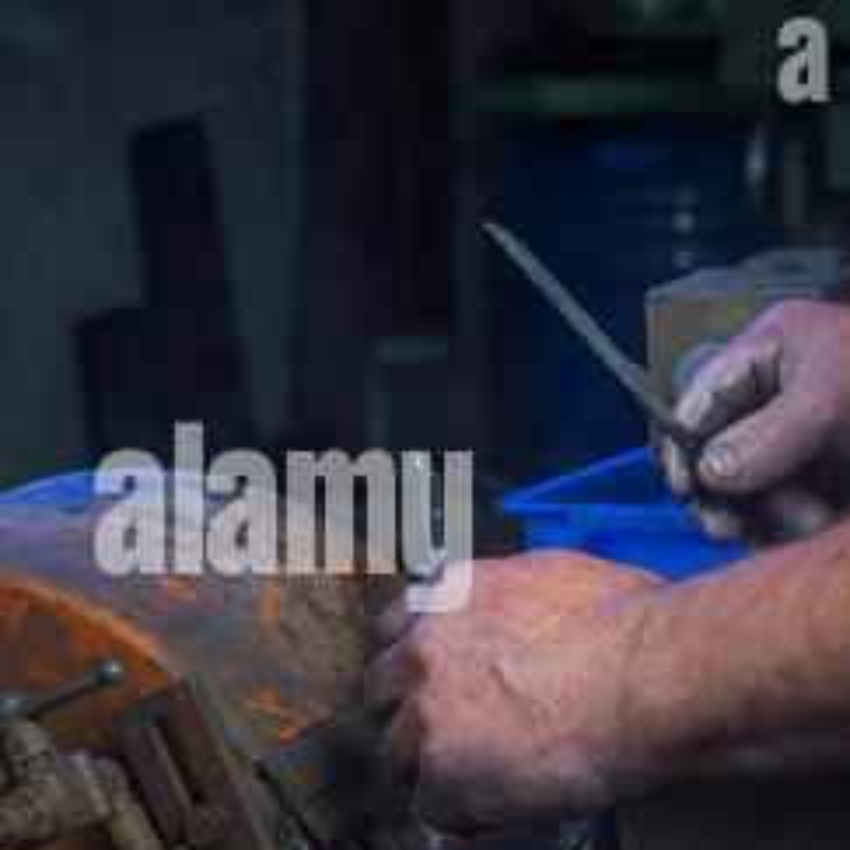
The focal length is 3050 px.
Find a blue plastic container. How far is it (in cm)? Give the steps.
Location: (617, 519)
Edges: (498, 501), (746, 550)
Apparent span = sqrt((746 - 498)**2 + (550 - 501)**2) = 253 px
Real span ~ 15.9 cm
Depth = focal length * real span / apparent span = 3050 * 15.9 / 253 = 191.7 cm
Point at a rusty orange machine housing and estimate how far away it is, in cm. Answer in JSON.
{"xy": [169, 722], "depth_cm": 146.1}
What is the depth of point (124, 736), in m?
1.47
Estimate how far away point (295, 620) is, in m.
1.62
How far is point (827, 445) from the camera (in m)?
1.73
